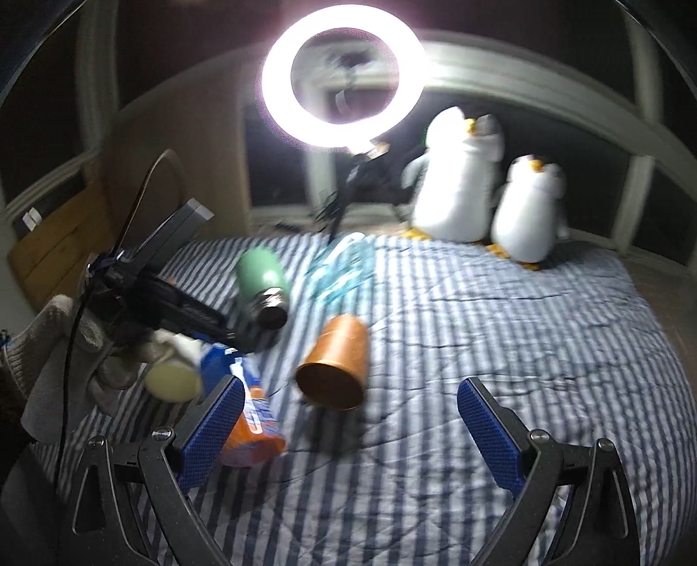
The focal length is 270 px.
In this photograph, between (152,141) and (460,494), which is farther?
(152,141)

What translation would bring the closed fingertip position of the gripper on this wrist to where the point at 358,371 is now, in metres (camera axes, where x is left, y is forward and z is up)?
(-0.007, 0.111, -0.028)

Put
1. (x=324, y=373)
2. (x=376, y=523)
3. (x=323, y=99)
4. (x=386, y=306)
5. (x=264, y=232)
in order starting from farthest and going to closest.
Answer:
(x=264, y=232), (x=323, y=99), (x=386, y=306), (x=324, y=373), (x=376, y=523)

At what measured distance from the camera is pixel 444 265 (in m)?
0.448

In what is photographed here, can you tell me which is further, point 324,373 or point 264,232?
point 264,232

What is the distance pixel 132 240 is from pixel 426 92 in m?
0.898

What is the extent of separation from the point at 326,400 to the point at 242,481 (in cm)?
12.8

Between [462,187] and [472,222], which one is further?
[472,222]

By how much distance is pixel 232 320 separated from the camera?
38.1cm

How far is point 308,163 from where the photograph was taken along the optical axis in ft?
1.797

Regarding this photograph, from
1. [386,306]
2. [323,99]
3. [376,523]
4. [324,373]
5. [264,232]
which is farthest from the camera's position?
[264,232]

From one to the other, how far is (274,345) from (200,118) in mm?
527

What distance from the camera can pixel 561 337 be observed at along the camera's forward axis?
298 millimetres

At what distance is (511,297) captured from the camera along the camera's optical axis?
1.221 feet

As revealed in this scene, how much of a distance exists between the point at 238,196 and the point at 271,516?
22.48 inches

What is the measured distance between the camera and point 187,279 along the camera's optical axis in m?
0.473

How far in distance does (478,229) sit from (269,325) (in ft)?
1.408

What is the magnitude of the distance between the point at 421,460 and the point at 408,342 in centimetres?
15.1

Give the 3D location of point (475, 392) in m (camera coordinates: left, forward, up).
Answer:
(-0.052, 0.098, -0.038)

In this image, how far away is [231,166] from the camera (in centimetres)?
48.4

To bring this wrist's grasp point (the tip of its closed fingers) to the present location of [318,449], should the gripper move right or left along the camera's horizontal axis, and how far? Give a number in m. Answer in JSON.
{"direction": "left", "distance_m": 0.032}

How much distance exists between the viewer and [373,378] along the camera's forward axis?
0.979 feet

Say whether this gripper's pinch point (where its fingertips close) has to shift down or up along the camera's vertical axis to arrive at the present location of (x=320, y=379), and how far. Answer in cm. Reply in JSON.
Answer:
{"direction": "down", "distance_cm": 4.5}

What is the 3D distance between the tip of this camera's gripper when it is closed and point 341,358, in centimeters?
11.3

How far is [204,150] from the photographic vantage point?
0.467 meters

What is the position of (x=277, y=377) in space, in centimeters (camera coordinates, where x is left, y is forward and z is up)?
(8.7, 30.7, -9.1)

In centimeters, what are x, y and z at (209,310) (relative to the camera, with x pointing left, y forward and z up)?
(11.3, 19.6, -0.7)
